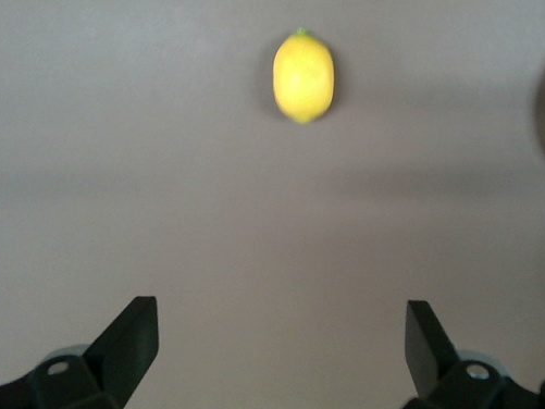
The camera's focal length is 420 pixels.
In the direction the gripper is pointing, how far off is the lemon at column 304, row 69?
25.7 cm

